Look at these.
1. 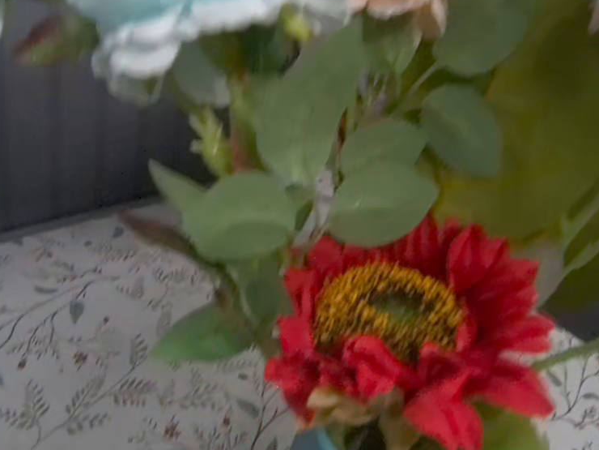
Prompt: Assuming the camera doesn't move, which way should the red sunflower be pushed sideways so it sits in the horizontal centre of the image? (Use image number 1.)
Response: Left

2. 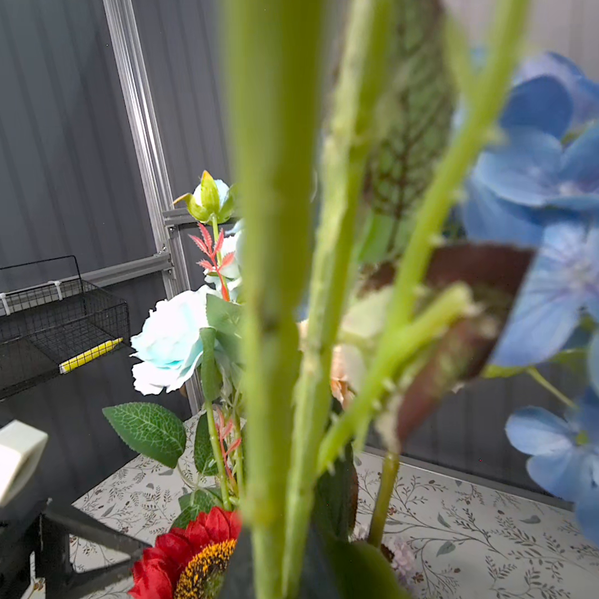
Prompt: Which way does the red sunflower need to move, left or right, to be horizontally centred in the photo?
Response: Right

